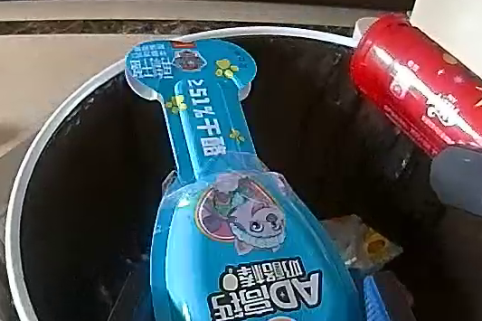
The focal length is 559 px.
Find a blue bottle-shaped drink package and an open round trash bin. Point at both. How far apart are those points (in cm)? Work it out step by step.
Blue bottle-shaped drink package: pixel (247, 249), depth ≈ 11.0 cm
Open round trash bin: pixel (48, 150), depth ≈ 19.9 cm
Offset in the image plane ≈ 8.0 cm
Depth offset = 19.9 − 11.0 = 8.9 cm
Total distance = √(offset in the image plane² + depth offset²) = √(8.0² + 8.9²) = 12.0 cm
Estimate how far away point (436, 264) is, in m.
0.261
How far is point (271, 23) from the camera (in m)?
1.095
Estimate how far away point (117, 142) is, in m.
0.237
